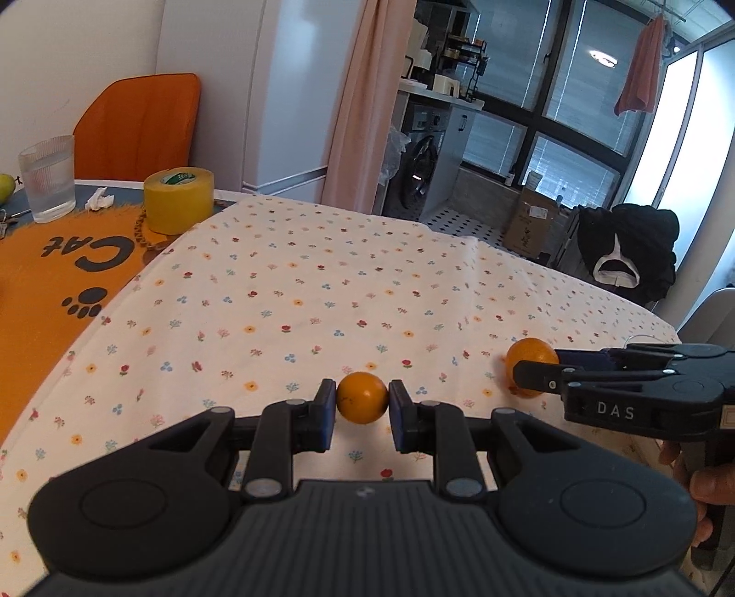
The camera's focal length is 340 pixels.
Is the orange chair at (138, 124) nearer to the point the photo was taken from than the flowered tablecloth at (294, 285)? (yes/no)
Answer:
no
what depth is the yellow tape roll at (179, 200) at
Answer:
The yellow tape roll at (179, 200) sits about 299 mm away.
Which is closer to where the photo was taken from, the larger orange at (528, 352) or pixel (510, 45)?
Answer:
That would be the larger orange at (528, 352).
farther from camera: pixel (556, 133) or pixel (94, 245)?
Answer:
Pixel (556, 133), it's more distant.
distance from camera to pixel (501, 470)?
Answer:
Pixel (501, 470) sits about 79 mm away.
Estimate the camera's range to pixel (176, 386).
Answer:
It's about 167 mm away.
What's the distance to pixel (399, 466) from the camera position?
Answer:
About 174 mm from the camera.
